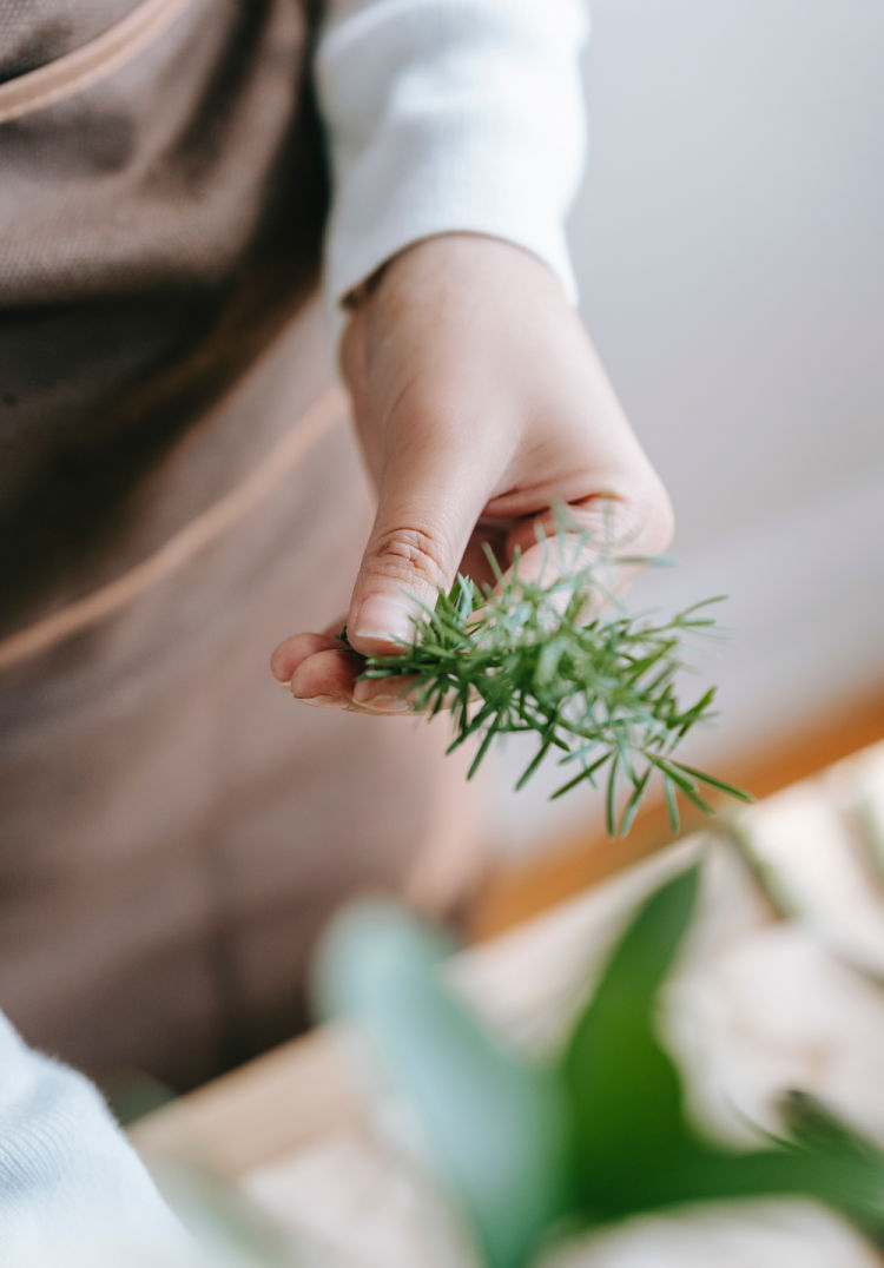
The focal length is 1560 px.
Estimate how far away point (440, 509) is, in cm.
40.6
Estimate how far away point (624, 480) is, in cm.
46.2
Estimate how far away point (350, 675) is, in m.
0.400
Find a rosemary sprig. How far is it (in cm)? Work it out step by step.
Location: (563, 678)
Opposite edges: (343, 635), (750, 799)
Span in pixels = sqrt((750 - 343)^2 + (799 - 635)^2) = 439 px
True span: about 10.5 cm
Distance = focal length * true span / span in pixels = 1560 * 10.5 / 439 = 37.3 cm
